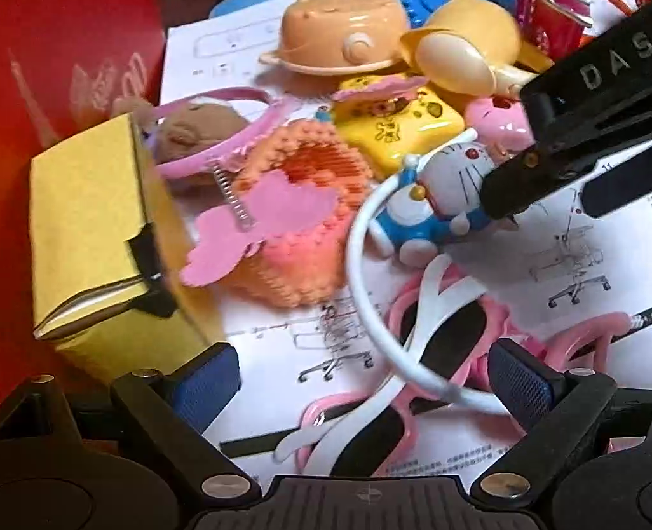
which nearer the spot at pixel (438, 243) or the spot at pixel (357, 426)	the spot at pixel (357, 426)
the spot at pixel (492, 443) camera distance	20.4 centimeters
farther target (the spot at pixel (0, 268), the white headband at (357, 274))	the white headband at (357, 274)
